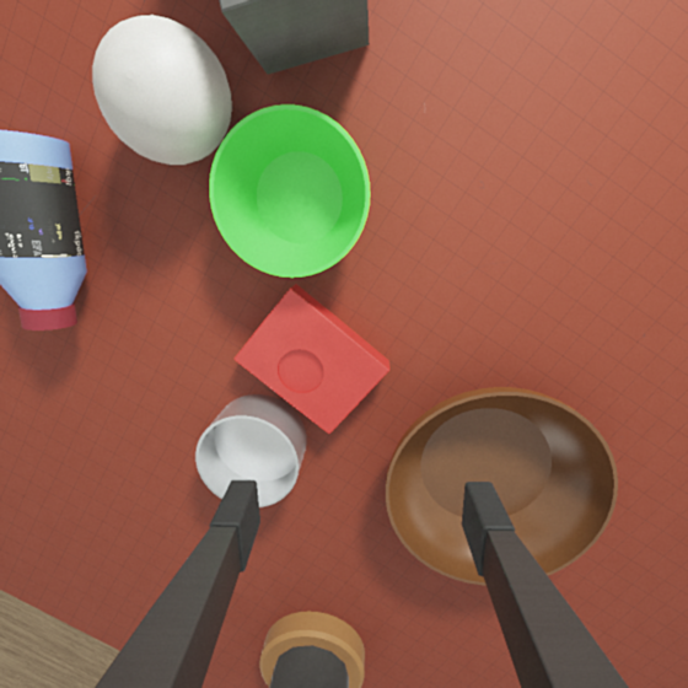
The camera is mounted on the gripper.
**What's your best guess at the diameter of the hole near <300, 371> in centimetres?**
3.1 cm

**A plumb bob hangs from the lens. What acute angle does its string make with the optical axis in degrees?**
17°

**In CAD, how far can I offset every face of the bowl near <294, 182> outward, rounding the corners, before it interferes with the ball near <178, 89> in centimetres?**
0.5 cm

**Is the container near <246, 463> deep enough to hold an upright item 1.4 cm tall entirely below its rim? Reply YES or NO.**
YES

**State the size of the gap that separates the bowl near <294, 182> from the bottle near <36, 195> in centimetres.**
9.3 cm

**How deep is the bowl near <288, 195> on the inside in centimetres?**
3.2 cm

